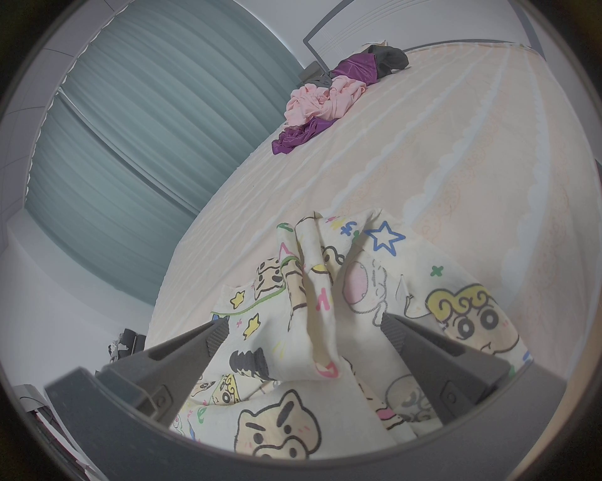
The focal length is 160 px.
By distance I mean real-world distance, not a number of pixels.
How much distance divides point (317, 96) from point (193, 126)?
4.370 feet

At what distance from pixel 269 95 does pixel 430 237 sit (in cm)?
175.8

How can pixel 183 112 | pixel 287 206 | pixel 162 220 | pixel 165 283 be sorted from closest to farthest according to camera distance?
1. pixel 287 206
2. pixel 165 283
3. pixel 183 112
4. pixel 162 220

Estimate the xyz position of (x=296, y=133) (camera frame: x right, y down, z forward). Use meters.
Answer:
(-0.011, -0.294, 0.393)

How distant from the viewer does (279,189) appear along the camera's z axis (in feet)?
0.938

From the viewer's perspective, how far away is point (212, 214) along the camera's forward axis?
25.39 inches

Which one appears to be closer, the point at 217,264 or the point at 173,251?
the point at 217,264

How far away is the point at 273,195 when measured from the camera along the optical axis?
28.7cm

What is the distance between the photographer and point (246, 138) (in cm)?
129.7

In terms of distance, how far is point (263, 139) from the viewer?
4.452 ft

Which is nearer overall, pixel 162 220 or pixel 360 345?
pixel 360 345

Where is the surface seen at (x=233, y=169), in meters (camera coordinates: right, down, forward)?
(-0.637, -0.678, 1.389)

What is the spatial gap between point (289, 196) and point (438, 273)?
0.209 meters

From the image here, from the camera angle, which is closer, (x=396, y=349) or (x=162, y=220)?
(x=396, y=349)

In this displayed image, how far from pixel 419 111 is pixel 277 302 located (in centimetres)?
29.3

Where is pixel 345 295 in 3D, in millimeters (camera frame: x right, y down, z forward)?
(31, 38, 107)

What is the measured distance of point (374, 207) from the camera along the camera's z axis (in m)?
0.131

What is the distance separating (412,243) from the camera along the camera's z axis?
95 mm

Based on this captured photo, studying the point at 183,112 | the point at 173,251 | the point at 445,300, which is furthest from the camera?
the point at 173,251

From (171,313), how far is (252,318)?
0.431m

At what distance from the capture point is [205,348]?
65 mm

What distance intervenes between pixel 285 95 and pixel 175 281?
1.731 m

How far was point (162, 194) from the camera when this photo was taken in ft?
4.015
